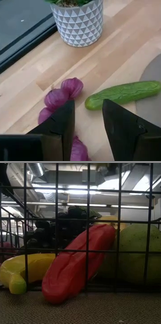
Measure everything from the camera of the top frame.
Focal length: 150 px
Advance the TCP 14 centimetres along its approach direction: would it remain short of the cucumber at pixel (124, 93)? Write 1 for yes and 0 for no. 1
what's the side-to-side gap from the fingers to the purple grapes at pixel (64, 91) 3.2 centimetres to the left
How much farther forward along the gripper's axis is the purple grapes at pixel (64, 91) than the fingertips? 19.2 centimetres
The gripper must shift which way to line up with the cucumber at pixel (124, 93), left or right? Right
